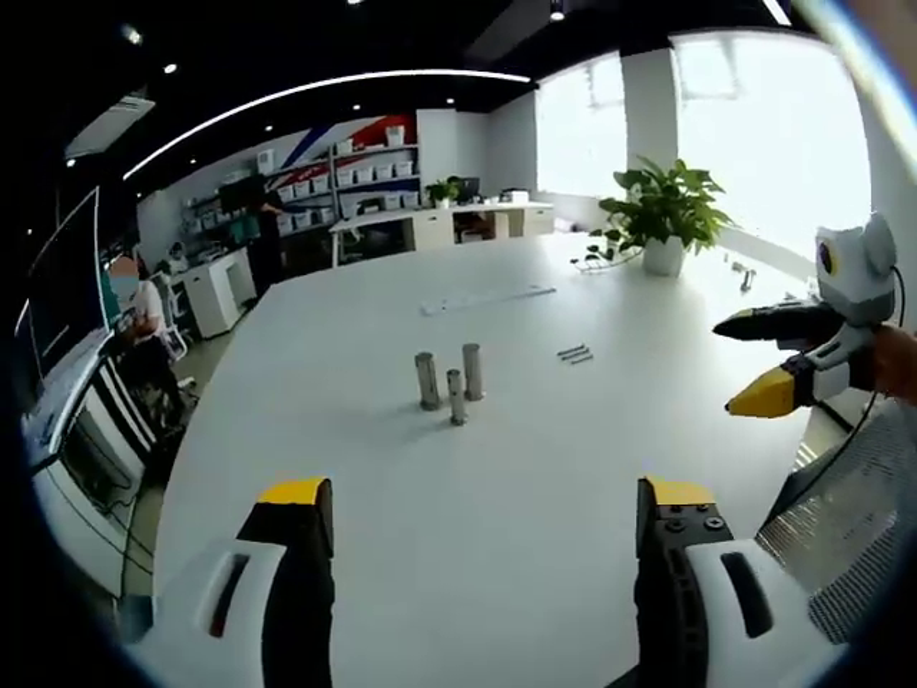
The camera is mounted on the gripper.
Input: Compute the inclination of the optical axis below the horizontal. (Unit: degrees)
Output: About 29°
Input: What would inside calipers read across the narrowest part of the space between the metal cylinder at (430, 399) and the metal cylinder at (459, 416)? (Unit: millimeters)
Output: About 27 mm
